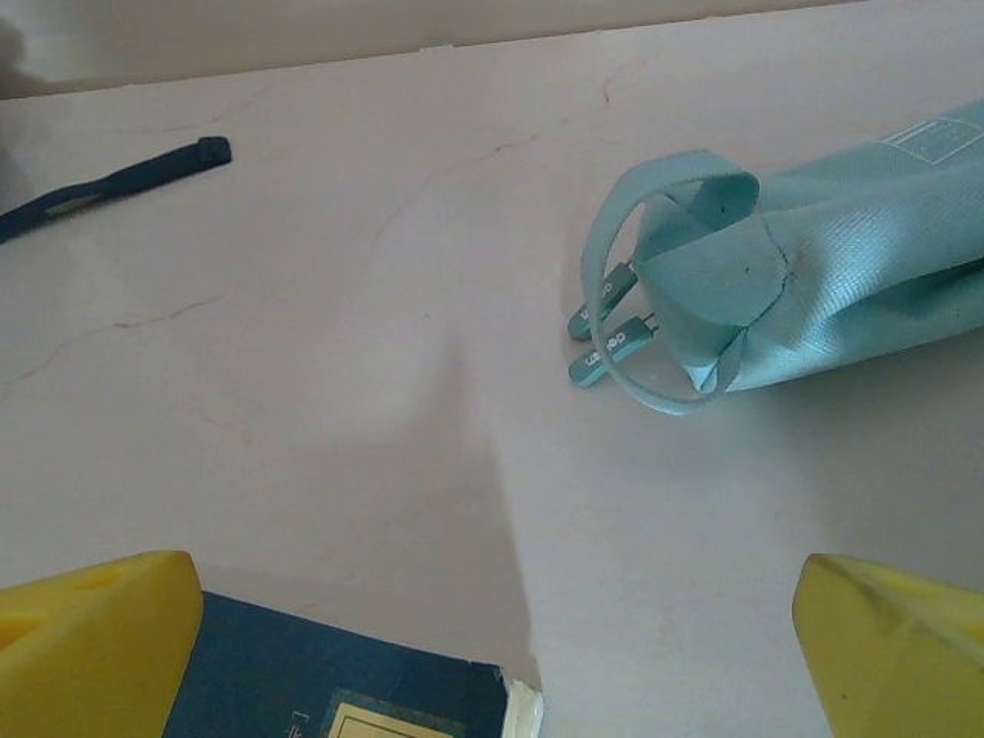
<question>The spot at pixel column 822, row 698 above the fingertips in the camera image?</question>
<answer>No.</answer>
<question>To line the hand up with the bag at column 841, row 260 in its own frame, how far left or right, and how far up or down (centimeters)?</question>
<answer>To line the gripper up with the bag at column 841, row 260 in its own frame, it should move 7.8 centimeters to the right and 3.3 centimeters up.</answer>
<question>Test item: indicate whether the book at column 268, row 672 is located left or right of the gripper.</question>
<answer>Left, that's it.</answer>
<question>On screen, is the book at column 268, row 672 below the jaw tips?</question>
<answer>Yes.</answer>
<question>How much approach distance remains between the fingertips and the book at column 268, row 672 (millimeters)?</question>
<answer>About 27 millimeters, forward only.</answer>
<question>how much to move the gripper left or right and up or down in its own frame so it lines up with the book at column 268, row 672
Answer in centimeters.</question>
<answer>You'd move 5.5 centimeters to the left and 5.8 centimeters down.</answer>
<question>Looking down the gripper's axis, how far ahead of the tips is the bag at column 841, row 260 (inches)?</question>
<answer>It's 2.5 inches.</answer>
